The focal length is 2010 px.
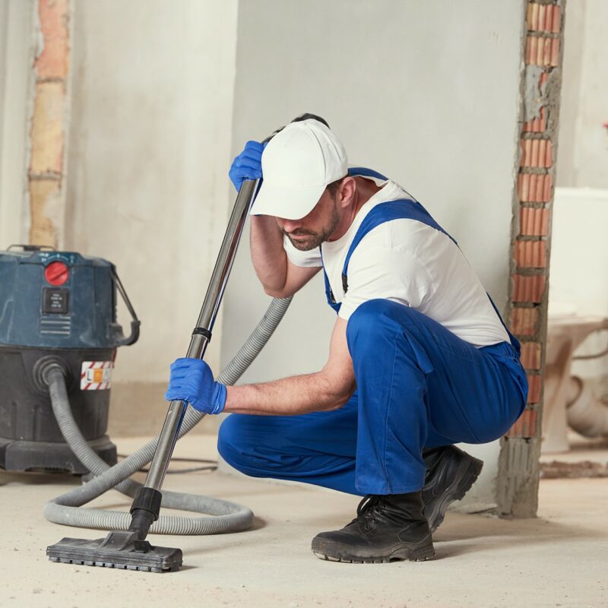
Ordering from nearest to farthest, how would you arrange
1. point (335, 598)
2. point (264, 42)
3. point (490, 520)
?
point (335, 598) → point (490, 520) → point (264, 42)

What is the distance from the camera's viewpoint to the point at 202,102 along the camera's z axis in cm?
823

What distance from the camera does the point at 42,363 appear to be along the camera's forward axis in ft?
18.6

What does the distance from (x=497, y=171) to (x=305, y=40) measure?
1136 mm

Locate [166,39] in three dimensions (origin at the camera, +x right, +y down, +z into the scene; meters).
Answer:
(-0.55, -1.06, 8.01)

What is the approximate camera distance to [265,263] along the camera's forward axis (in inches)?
185

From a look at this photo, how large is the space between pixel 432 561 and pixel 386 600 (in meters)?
0.67

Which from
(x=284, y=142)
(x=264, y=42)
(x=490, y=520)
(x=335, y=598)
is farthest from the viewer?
(x=264, y=42)

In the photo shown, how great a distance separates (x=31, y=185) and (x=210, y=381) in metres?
3.83

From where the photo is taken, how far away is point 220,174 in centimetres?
837

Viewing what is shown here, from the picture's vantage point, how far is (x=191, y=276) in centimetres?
828

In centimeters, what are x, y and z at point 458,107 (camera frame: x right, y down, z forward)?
(42, -53, 540)

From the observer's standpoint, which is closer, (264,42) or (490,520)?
(490,520)

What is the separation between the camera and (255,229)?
4635mm

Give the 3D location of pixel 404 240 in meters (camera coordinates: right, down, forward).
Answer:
(0.20, -0.12, 3.93)

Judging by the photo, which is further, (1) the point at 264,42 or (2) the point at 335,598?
(1) the point at 264,42

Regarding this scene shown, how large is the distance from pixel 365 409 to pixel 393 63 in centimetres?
199

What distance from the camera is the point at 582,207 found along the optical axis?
9.40m

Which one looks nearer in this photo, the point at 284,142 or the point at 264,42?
the point at 284,142

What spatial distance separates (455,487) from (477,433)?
257 millimetres

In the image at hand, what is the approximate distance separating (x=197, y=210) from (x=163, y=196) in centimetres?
21

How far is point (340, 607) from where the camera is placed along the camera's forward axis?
11.0 feet

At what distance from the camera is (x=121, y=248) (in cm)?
792
